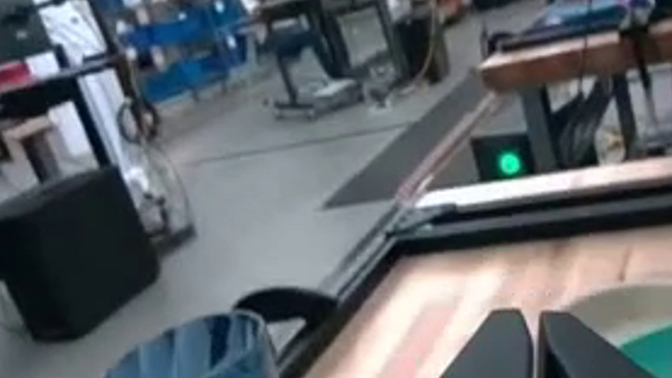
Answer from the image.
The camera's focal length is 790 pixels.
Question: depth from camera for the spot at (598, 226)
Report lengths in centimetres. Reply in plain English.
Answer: In camera coordinates, the spot at (598, 226) has a depth of 66.3 cm.

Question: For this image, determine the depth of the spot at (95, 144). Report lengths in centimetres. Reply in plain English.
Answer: The spot at (95, 144) is at a depth of 406.0 cm.

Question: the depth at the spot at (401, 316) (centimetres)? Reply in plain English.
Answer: Along the camera's viewing axis, the spot at (401, 316) is 63.9 cm out.

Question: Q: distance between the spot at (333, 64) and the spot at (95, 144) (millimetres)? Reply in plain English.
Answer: Between the spot at (333, 64) and the spot at (95, 144), the distance is 1736 mm.

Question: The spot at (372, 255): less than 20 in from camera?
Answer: No.

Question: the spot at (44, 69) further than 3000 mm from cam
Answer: Yes.

